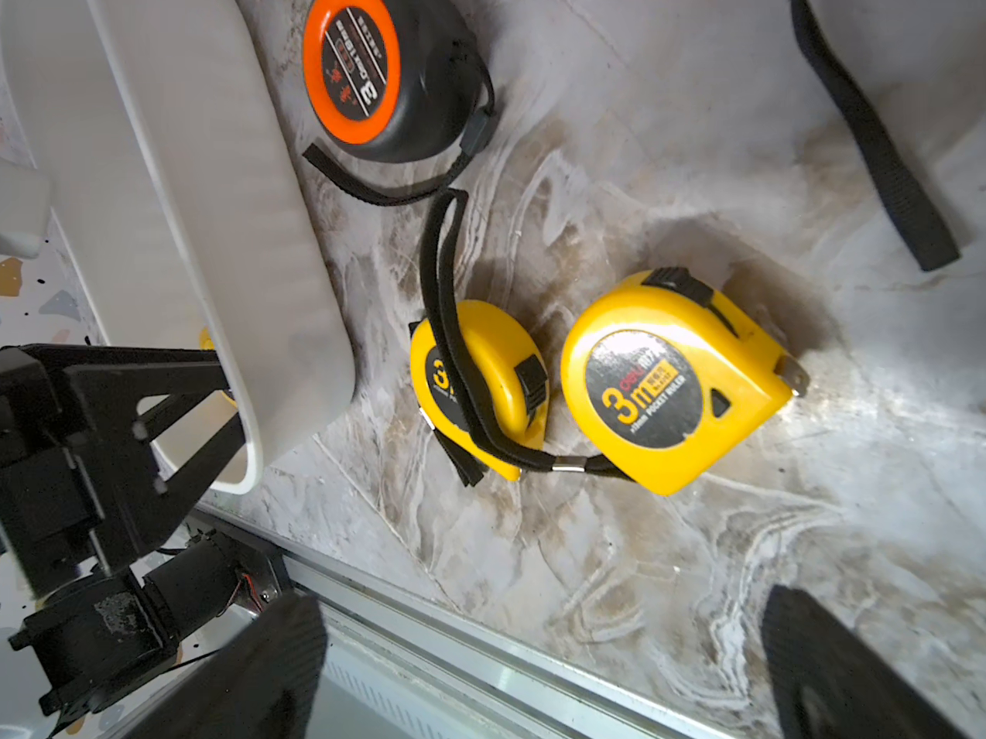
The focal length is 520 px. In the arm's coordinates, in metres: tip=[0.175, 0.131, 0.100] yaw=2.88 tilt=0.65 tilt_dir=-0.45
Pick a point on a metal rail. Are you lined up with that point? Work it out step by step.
Metal rail: at (536, 671)
Going straight down, the gripper lands at: (690, 447)
Gap right in the picture ≈ -0.075 m
Gap up in the picture ≈ -0.165 m
Picture right, in the arm's axes = (cos(yaw), sin(yaw)) = (cos(2.88), sin(2.88)) = (-0.966, 0.259)
Picture up, in the arm's axes = (-sin(yaw), cos(yaw)) = (-0.259, -0.966)
Move = gap right × picture right + gap up × picture up = -0.075 × (-0.966, 0.259) + (-0.165) × (-0.259, -0.966) = (0.115, 0.140) m
New position = tip + move = (0.175, 0.131) + (0.115, 0.140) = (0.290, 0.271) m
Distance to move = √(0.115² + 0.140²) = 0.181 m
Lined up (within 0.02 m)? 0.181 ≥ 0.02, so no
